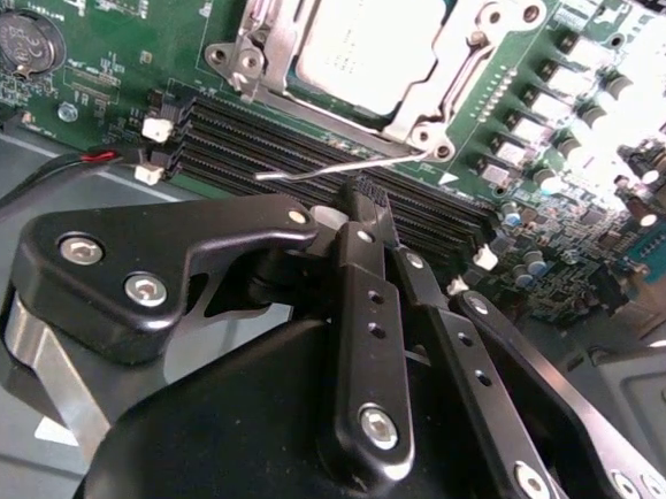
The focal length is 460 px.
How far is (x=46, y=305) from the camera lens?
0.223ft

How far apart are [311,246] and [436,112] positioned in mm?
86

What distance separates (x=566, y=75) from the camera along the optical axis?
6.17 inches

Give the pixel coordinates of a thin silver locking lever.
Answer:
(333,170)

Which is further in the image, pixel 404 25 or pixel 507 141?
pixel 507 141

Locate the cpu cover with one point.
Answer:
(476, 50)

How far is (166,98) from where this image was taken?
17.6 centimetres

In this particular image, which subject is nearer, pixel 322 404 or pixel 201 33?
pixel 322 404

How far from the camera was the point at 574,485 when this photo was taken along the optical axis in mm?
84

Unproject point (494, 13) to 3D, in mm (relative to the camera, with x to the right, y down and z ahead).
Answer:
(52, -77, 146)

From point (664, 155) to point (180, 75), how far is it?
191 mm

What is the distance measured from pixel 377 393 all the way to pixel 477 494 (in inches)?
0.79

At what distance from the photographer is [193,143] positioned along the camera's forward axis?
0.597 feet

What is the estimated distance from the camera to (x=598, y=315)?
22.6cm

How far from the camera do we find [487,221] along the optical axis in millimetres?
196

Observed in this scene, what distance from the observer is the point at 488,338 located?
0.361 feet

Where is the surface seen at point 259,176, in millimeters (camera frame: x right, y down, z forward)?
(-31, -31, 192)

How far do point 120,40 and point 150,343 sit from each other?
0.140m

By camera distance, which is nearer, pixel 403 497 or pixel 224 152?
pixel 403 497
